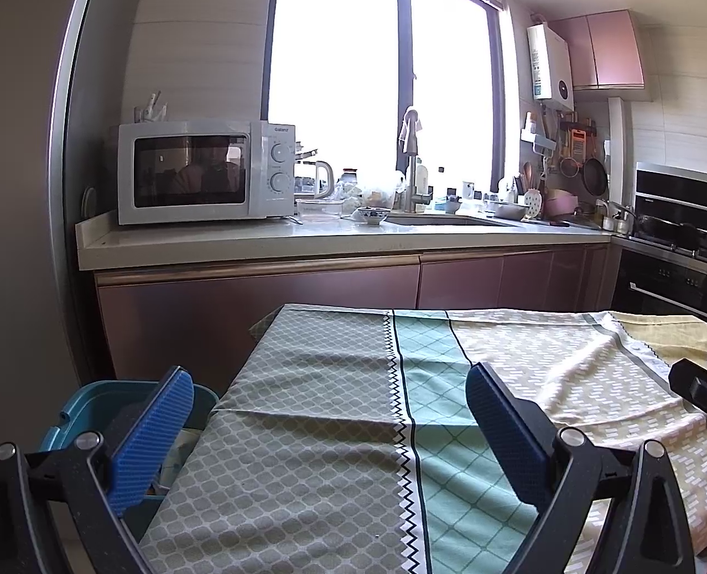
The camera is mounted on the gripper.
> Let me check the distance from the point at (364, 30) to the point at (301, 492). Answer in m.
about 1.671 m
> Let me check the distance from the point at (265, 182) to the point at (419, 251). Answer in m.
about 0.406 m
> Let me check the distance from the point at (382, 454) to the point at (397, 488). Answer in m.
about 0.033 m
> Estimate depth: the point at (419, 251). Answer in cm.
about 81.5 cm
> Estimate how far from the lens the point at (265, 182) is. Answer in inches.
about 30.4 in
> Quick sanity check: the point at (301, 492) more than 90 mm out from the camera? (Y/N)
Y
